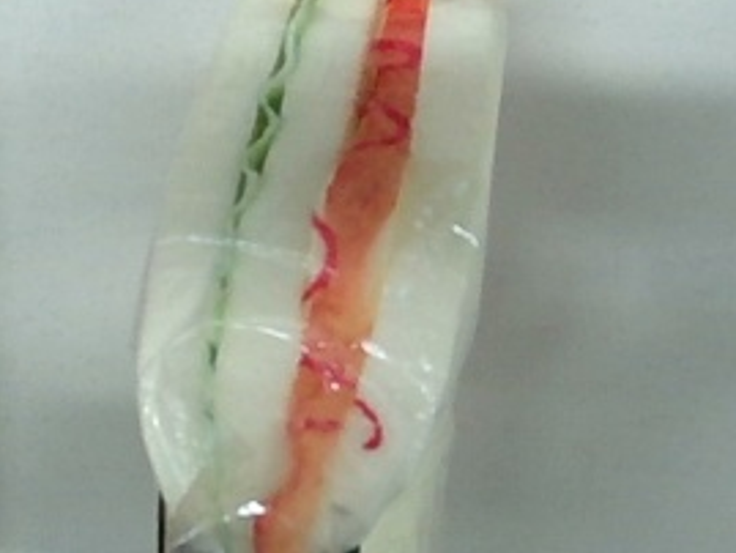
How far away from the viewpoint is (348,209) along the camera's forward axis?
0.150 meters

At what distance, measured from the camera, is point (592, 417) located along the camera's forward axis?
0.265 m

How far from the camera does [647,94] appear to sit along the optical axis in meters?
0.239

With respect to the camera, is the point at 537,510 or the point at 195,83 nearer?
the point at 195,83

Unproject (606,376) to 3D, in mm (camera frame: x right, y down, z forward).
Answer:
(58, 24, 261)

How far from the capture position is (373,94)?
0.531ft

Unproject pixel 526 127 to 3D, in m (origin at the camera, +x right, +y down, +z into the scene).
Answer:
(0.036, -0.034, 0.242)

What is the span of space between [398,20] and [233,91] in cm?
2.9

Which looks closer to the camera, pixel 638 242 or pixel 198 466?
pixel 198 466

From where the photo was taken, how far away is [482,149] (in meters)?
0.157

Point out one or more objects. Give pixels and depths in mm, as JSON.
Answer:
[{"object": "sandwich", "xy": [329, 340], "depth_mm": 140}]

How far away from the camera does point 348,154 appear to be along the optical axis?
15.5cm

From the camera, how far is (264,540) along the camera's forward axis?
0.130m

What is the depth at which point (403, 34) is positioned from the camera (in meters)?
0.169

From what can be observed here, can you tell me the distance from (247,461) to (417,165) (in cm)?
4.9

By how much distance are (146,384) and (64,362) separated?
0.424 feet

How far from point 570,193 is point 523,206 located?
0.011m

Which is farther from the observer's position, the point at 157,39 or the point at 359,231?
the point at 157,39
